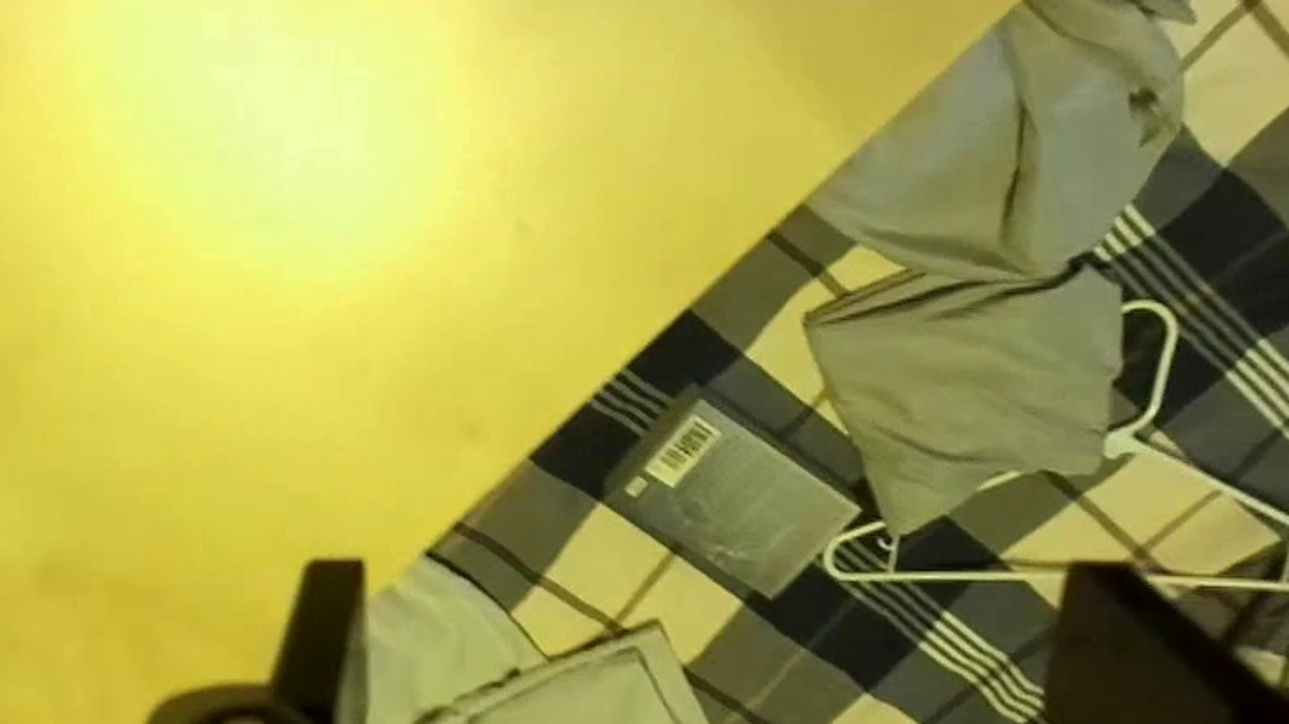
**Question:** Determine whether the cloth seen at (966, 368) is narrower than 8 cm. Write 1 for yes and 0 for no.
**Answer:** 0

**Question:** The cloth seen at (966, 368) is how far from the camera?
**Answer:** The cloth seen at (966, 368) sits about 36.1 in away.

